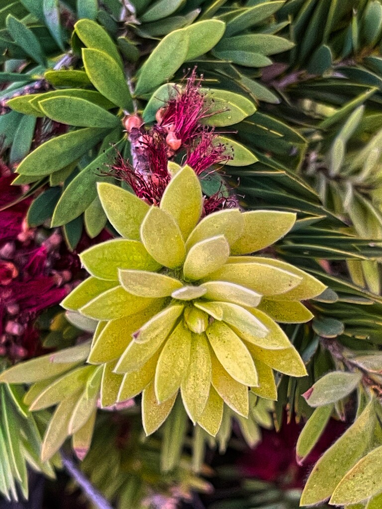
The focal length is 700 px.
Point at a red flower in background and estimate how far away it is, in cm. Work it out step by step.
Pixel: (171, 145)
Endpoints: (135, 193), (205, 101)
Span in pixels = sqrt((205 - 135)^2 + (193 - 101)^2) = 116 px
Real span: about 4.8 cm
Distance from the camera = focal length * real span / span in pixels = 700 * 4.8 / 116 = 29.0 cm
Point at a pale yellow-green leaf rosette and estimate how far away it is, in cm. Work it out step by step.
Pixel: (189, 304)
Endpoints: (112, 184), (242, 416)
Span in pixels = sqrt((242 - 112)^2 + (416 - 184)^2) = 266 px
Real span: about 10.0 cm
Distance from the camera = focal length * real span / span in pixels = 700 * 10.0 / 266 = 26.3 cm
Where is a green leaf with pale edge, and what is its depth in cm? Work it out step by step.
Pixel: (297, 290)
Endpoints: (232, 257), (320, 294)
Span in pixels = sqrt((320 - 232)^2 + (294 - 257)^2) = 95 px
Real span: about 3.6 cm
Distance from the camera = focal length * real span / span in pixels = 700 * 3.6 / 95 = 26.5 cm
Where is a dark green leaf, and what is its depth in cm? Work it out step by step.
Pixel: (60, 151)
Endpoints: (18, 172), (104, 129)
Span in pixels = sqrt((104 - 18)^2 + (172 - 129)^2) = 96 px
Real span: about 4.0 cm
Distance from the camera = focal length * real span / span in pixels = 700 * 4.0 / 96 = 29.2 cm
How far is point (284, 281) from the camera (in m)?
0.250
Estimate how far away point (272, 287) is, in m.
0.255
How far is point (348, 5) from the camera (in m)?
0.351
